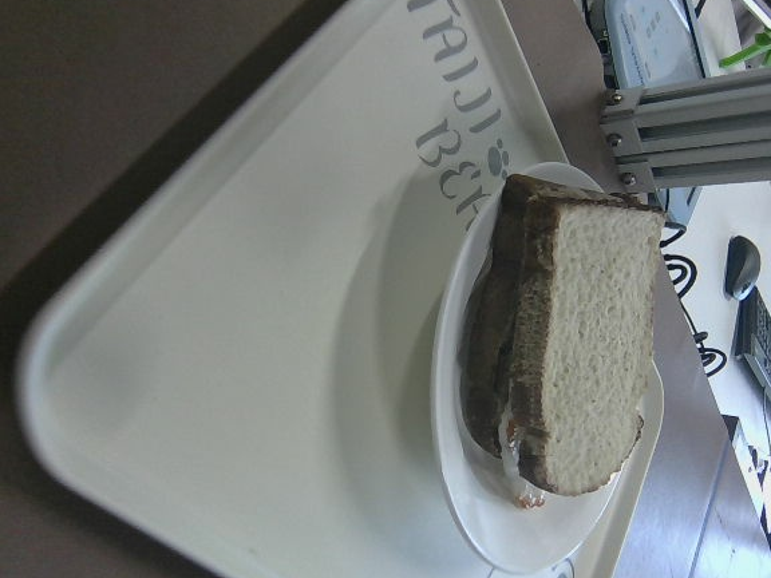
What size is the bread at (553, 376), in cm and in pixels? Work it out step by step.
Physical size ≈ 13.5 cm
Opposite edges: (537, 486), (582, 193)
Apparent size = √((582 - 537)² + (486 - 193)²) = 296 px
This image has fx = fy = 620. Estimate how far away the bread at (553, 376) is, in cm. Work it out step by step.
Depth = focal length × physical size / apparent size = 620 × 13.5 / 296 = 28.3 cm
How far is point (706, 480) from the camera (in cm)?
61.0
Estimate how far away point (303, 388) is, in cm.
22.9
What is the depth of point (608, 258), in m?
0.289
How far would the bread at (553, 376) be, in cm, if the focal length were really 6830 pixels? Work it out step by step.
Depth = focal length × physical size / apparent size = 6830 × 13.5 / 296 = 311.5 cm
